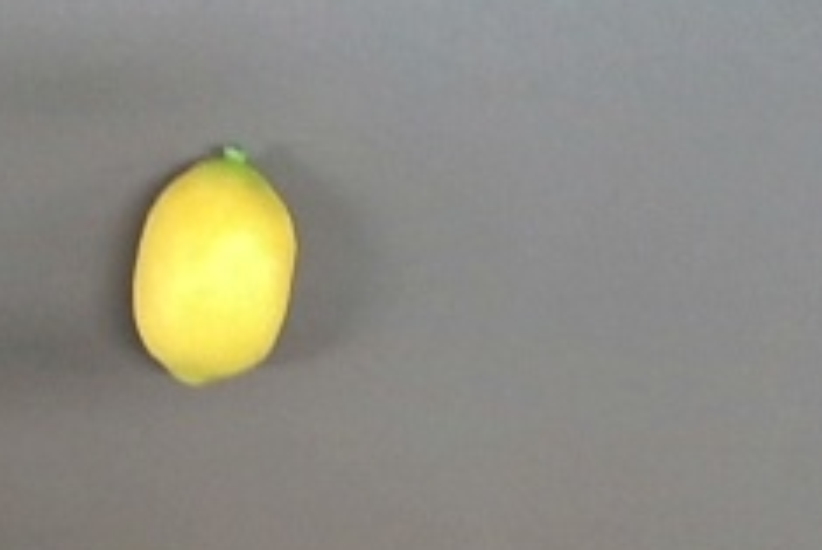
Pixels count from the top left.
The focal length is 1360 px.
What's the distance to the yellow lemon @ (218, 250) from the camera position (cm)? 50.0 centimetres
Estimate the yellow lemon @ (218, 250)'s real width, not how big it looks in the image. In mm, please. 58 millimetres
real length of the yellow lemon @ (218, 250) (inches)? 3.4 inches
